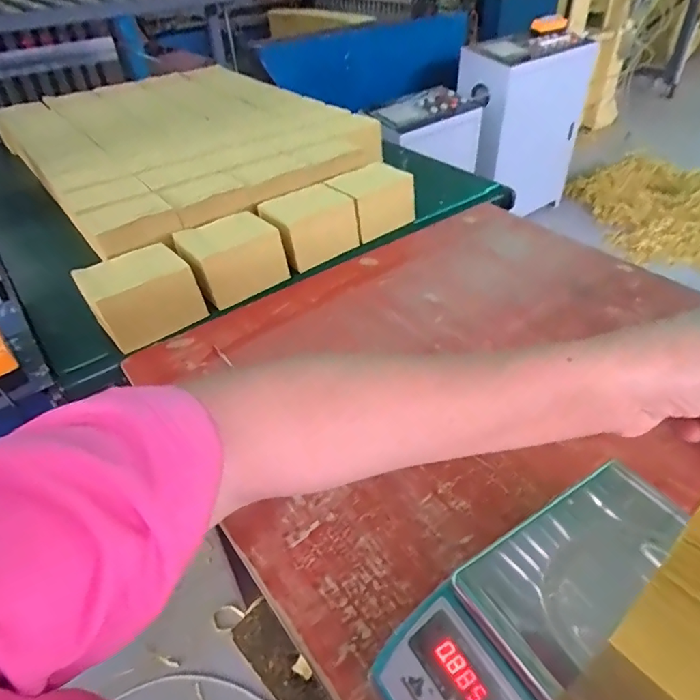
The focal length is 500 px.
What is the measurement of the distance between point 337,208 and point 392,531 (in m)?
0.658

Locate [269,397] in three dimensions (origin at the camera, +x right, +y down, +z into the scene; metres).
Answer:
(-0.045, 0.026, 0.278)

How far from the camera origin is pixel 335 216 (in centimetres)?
100.3

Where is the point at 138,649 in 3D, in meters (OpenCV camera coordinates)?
(-0.521, 0.738, 1.234)

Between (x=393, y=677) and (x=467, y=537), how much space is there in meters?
0.183

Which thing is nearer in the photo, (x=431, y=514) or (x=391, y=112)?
(x=431, y=514)

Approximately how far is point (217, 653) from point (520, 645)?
43.41 inches

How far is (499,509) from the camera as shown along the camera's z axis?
1.940 ft

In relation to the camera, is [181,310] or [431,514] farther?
[181,310]

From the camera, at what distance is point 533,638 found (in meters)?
0.415

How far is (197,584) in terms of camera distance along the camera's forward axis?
138.9 centimetres

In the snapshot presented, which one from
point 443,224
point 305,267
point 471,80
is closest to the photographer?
point 305,267

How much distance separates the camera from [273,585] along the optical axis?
538 mm

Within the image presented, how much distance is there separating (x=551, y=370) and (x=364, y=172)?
0.920 m

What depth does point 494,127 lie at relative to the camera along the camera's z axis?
244.0 cm

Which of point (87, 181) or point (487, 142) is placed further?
point (487, 142)

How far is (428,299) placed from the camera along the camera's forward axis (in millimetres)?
948

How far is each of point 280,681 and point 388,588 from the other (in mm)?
572

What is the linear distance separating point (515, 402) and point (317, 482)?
0.125 meters

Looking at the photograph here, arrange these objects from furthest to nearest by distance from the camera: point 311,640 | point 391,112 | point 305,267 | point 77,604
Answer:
point 391,112 → point 305,267 → point 311,640 → point 77,604

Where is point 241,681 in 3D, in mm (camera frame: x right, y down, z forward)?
(-268, 820, 1239)

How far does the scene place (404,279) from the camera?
967mm

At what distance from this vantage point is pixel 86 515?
21.1cm
